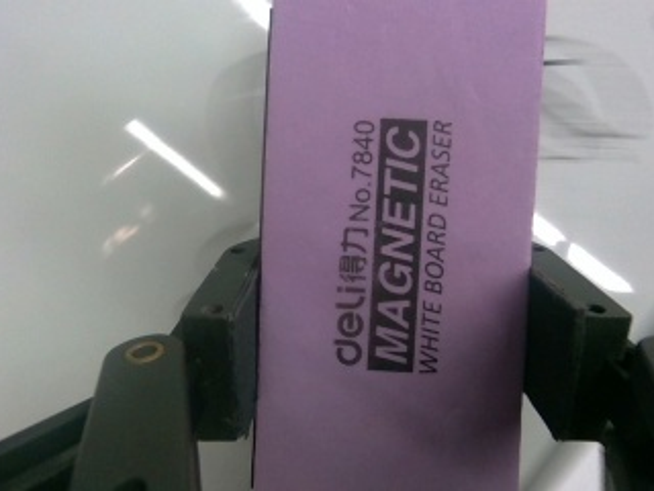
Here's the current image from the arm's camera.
Input: gripper aperture needed for the dark printed label located at x=393, y=248 in cm?
Output: 2.0 cm
Input: Guess the length of the dark printed label located at x=393, y=248. Give it in cm.
Output: 4.8 cm
Input: How much is the distance from the eraser located at x=405, y=78 to the dark printed label located at x=393, y=248 in cm?
Output: 3.1 cm
